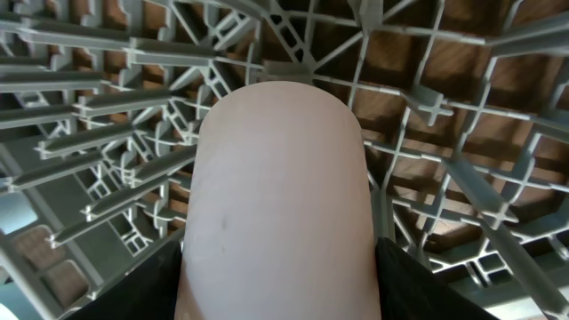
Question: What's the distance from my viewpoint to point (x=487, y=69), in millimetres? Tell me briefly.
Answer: Looking through the camera, point (x=487, y=69) is about 174 millimetres away.

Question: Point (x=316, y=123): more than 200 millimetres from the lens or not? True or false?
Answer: False

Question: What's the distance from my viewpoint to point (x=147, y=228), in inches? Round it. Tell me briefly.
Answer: Measured from the camera, point (x=147, y=228) is 12 inches away.

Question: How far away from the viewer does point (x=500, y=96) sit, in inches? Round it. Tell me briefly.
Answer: In camera coordinates, point (x=500, y=96) has a depth of 7 inches.

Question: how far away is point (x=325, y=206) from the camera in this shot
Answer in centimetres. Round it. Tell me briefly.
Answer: Point (x=325, y=206) sits 8 centimetres from the camera.

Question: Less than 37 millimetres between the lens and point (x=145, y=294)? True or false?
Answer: False

